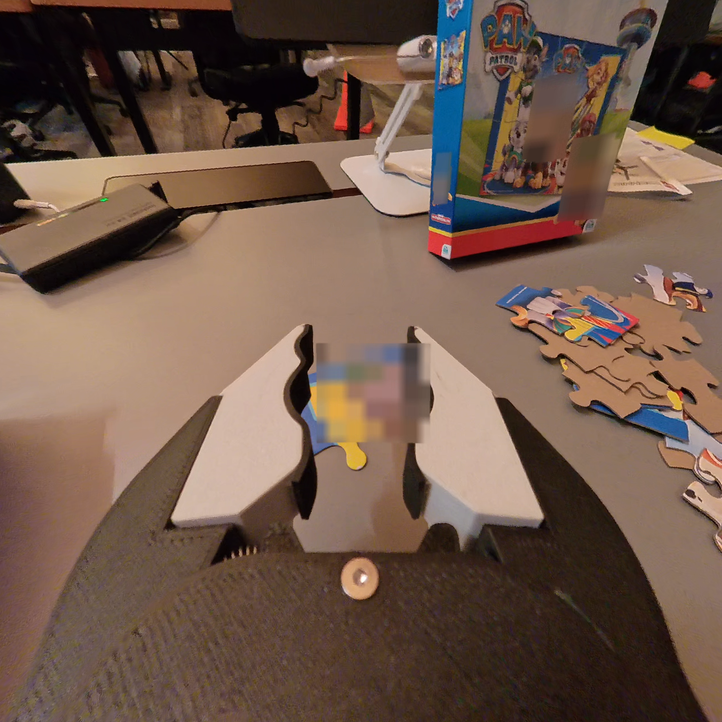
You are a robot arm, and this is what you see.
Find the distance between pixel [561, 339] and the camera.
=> Roughly 0.247 m.
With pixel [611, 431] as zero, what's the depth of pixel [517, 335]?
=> Roughly 0.051 m.
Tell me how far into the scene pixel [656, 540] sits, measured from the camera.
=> Roughly 0.166 m.
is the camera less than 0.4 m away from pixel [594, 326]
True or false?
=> True.
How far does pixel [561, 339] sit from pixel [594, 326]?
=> Roughly 0.034 m.
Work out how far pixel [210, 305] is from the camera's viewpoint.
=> Roughly 0.262 m.
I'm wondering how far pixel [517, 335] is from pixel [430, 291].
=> Roughly 0.083 m.
